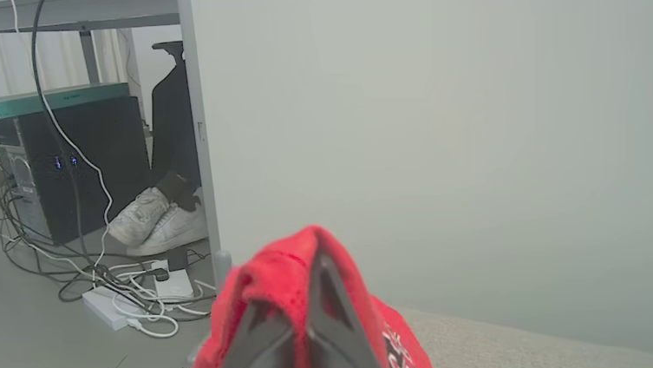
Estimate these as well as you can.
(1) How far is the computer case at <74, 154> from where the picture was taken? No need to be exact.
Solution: about 136 cm
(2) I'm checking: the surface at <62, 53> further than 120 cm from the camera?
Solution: yep
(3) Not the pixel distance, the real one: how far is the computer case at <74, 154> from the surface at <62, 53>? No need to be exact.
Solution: about 103 cm
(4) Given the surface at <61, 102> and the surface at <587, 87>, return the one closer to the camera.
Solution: the surface at <587, 87>
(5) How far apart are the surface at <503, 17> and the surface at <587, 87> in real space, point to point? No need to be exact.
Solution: about 14 cm
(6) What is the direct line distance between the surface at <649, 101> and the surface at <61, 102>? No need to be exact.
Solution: about 144 cm
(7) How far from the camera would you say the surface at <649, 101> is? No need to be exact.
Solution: about 56 cm
